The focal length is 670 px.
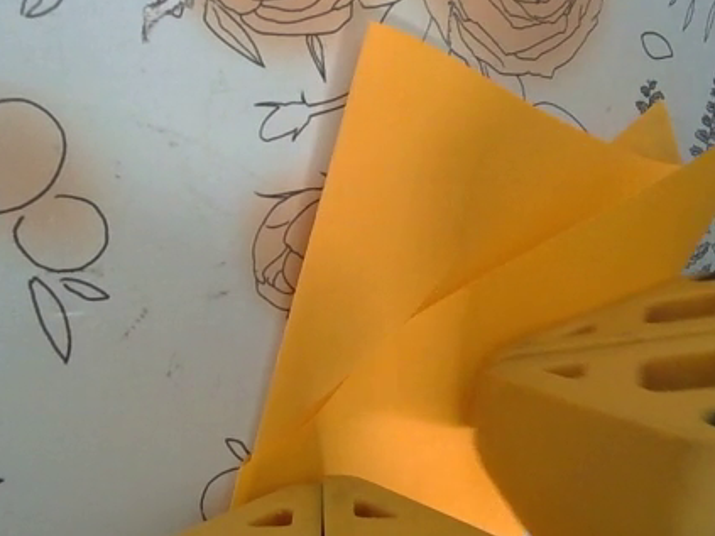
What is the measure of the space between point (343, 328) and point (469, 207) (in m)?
0.03

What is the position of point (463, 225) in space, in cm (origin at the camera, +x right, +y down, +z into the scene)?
(1.5, -0.6, 9.7)

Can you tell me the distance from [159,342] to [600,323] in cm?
6.4

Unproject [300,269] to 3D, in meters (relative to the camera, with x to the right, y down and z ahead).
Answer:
(-0.008, 0.000, 0.089)

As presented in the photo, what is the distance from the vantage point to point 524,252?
0.10 meters

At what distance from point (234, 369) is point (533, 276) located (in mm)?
47

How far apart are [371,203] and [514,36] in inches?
1.47

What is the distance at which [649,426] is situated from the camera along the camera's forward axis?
0.07 m

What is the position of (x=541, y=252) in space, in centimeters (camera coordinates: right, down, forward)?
(2.7, -0.2, 10.2)

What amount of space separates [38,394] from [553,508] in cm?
6.4

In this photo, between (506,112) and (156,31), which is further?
(506,112)

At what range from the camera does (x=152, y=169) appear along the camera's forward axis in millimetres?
76

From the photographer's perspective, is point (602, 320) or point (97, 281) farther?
point (602, 320)

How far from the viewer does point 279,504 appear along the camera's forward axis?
0.269 feet

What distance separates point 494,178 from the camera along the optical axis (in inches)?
3.89

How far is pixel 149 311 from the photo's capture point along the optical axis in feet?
0.26

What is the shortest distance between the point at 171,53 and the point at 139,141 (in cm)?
1.1

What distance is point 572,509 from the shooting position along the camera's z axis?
83 millimetres

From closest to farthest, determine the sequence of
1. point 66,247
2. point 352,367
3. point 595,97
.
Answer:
1. point 66,247
2. point 352,367
3. point 595,97

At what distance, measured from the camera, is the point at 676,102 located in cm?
12.8

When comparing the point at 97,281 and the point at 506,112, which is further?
the point at 506,112

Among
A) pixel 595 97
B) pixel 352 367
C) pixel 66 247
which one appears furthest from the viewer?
pixel 595 97

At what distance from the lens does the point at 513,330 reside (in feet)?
0.34
